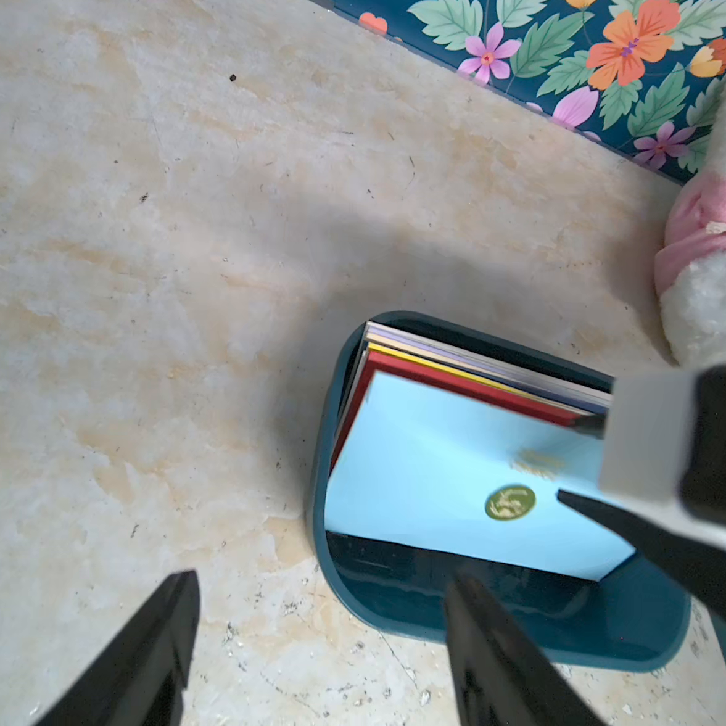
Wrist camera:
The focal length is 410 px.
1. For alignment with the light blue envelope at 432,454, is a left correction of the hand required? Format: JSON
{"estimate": false}
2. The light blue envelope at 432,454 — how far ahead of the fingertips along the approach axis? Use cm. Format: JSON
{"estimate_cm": 10.1}
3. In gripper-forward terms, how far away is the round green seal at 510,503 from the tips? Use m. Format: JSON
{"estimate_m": 0.107}
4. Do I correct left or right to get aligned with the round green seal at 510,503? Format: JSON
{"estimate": "right"}
